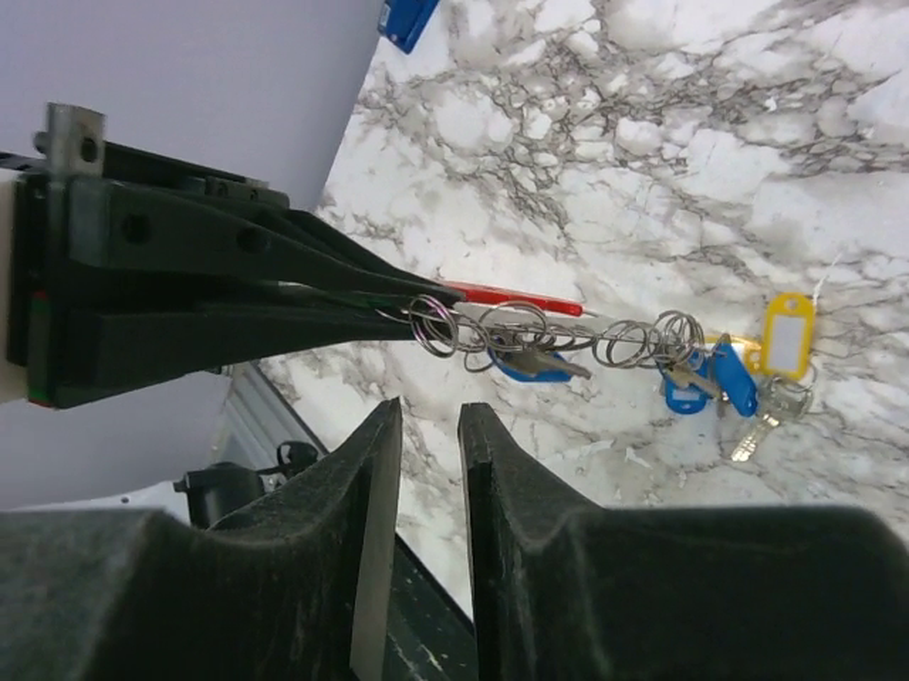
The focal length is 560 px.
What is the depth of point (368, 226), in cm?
58.6
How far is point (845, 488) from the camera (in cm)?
26.9
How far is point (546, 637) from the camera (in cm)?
4.7
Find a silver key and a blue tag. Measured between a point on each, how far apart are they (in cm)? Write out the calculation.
Silver key: pixel (784, 400), depth ≈ 29.2 cm
Blue tag: pixel (730, 375), depth ≈ 29.3 cm
Offset in the image plane ≈ 3.2 cm
Depth offset = 29.3 - 29.2 = 0.1 cm
Straight-line distance = √(offset in the image plane² + depth offset²) = √(3.2² + 0.1²) = 3.2 cm
